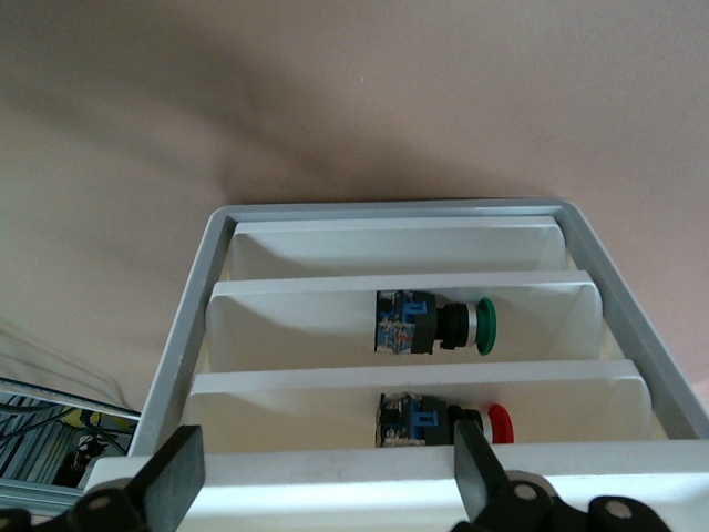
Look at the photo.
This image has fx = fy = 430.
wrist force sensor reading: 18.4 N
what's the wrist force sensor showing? the wrist force sensor is showing 18.4 N.
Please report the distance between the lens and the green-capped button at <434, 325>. It's about 272 millimetres away.
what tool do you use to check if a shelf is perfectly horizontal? a spirit level
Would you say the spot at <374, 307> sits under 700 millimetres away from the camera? Yes.
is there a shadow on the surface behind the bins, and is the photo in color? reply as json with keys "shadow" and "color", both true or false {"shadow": true, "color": true}
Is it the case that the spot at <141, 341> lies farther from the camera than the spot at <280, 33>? Yes.
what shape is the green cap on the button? it's round, like a flat disc seen from the side.
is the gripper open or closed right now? it's open
